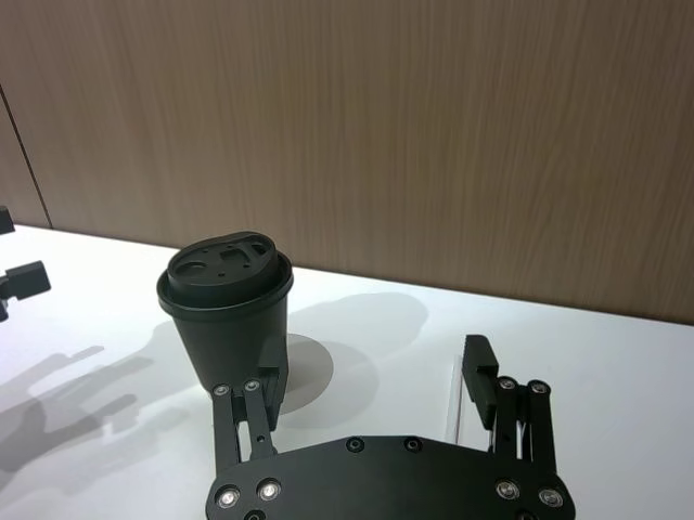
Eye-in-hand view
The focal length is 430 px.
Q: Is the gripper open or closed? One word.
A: Open
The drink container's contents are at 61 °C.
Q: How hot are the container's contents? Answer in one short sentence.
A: The contents are at 61 °C.
Q: Work out how much farther the spot at (75, 413) lies from the camera than the spot at (311, 485) does. [centimeters] Return JSON.
A: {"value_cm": 19.7}
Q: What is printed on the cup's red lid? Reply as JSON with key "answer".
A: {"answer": "The lid is black, not red, and no print is visible on it."}
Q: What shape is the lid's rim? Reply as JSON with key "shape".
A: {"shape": "round"}
Q: am i right that the thin white straw at (454, 395) is further from camera than the spot at (506, 398)
Return JSON.
A: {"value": true}
